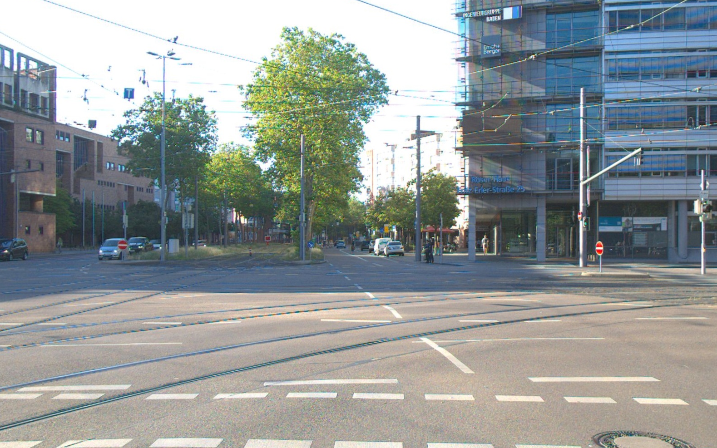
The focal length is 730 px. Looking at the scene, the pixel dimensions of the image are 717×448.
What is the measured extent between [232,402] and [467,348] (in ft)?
14.5

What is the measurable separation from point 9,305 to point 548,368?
47.2ft

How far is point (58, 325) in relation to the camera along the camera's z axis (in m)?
14.1

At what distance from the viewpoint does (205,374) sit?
344 inches

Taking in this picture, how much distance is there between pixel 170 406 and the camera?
23.2 feet

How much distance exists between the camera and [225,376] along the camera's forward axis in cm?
874

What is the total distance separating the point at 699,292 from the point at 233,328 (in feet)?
51.4

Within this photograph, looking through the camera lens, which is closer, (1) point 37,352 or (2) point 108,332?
(1) point 37,352

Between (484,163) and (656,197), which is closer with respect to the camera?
(656,197)

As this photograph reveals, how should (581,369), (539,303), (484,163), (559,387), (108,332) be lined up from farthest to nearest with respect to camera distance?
1. (484,163)
2. (539,303)
3. (108,332)
4. (581,369)
5. (559,387)

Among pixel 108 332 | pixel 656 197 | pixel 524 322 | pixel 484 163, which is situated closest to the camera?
pixel 108 332

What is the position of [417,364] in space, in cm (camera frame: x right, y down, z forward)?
(76, 170, 928)

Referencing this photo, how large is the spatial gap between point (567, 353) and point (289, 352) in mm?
3908

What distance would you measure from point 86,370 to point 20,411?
2.30m

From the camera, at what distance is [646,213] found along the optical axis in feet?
174

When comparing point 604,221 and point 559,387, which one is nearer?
point 559,387

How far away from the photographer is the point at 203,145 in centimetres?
7296

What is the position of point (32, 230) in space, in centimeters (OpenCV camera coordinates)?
(-3464, 68, 7883)

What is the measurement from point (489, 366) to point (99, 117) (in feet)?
63.6

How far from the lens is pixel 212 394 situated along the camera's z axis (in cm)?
764

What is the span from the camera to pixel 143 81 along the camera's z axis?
23.2 m

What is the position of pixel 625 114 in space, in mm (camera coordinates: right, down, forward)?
(18848, -7348, 51345)

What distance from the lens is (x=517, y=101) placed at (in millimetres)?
53903
